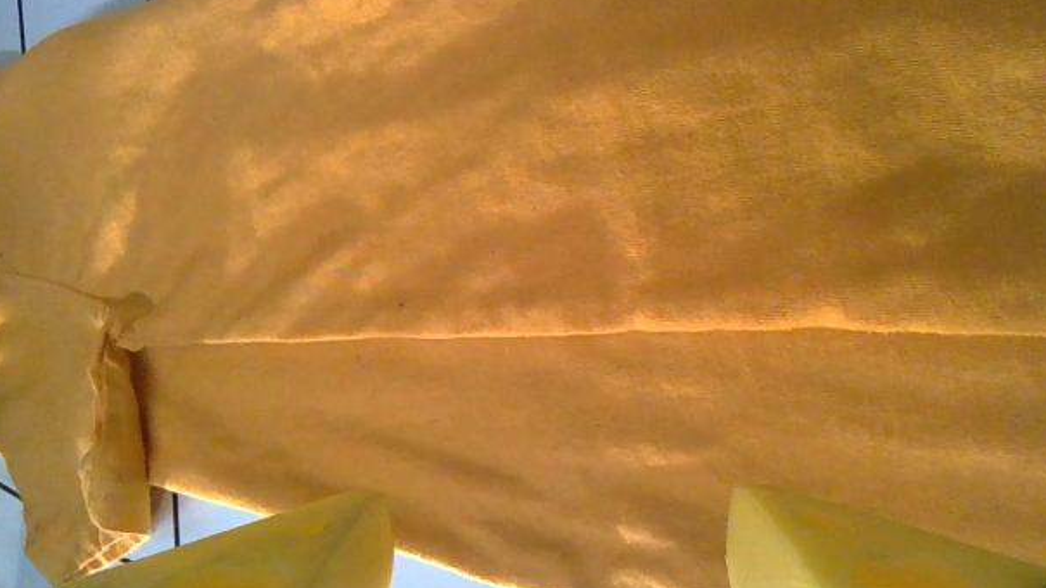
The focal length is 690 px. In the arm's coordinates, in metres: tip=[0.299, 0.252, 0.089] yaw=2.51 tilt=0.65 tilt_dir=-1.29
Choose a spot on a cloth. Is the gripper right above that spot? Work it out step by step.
Cloth: at (592, 194)
Spot straight below the gripper: (722, 398)
Gap right in the image ≈ -0.030 m
Gap up in the image ≈ 0.046 m
Image right, in the arm's axes = (cos(yaw), sin(yaw)) = (cos(2.51), sin(2.51)) = (-0.807, 0.590)
Image up, in the arm's axes = (-sin(yaw), cos(yaw)) = (-0.590, -0.807)
Move = gap right × image right + gap up × image up = -0.030 × (-0.807, 0.590) + 0.046 × (-0.590, -0.807) = (-0.003, -0.055) m
New position = tip + move = (0.299, 0.252) + (-0.003, -0.055) = (0.296, 0.197) m
Distance to move = √((-0.003)² + (-0.055)²) = 0.055 m
Lined up (within 0.02 m)? 0.055 ≥ 0.02, so no
